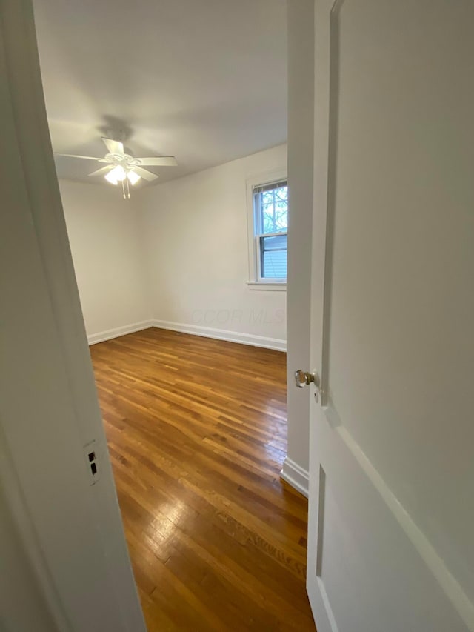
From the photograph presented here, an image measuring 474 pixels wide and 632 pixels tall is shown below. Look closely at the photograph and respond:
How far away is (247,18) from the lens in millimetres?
1385

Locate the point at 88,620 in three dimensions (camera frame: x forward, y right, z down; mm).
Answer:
(561, -329, 675)

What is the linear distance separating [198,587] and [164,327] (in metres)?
4.29

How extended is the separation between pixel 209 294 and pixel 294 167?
3.20 metres

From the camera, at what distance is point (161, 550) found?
1252mm

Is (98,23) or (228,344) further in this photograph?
(228,344)

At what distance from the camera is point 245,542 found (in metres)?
1.26

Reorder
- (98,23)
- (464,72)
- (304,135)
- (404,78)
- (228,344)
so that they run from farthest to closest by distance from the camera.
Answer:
(228,344), (98,23), (304,135), (404,78), (464,72)

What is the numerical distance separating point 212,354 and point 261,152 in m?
2.73

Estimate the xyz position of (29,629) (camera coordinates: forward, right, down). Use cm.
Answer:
(47, -39, 58)

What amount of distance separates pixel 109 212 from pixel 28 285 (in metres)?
4.73

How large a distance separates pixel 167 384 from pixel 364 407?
266 centimetres

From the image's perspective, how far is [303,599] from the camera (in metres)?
1.05

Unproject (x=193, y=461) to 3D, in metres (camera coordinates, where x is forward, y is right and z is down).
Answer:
(1.77, -0.30, 1.02)

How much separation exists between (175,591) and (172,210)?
4452mm

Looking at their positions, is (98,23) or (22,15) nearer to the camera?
(22,15)

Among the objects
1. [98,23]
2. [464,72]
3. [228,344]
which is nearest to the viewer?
[464,72]

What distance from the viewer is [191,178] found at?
12.8 ft

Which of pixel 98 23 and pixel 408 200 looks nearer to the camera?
pixel 408 200

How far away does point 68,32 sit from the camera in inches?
55.2

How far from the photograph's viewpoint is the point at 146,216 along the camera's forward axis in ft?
15.4

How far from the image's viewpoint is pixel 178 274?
455cm

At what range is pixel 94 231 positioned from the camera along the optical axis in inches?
168
